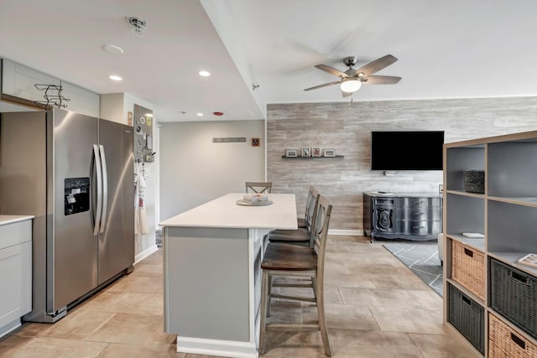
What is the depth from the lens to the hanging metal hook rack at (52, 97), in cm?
262.1
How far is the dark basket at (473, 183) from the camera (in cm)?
165.9
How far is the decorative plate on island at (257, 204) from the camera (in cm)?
252.0
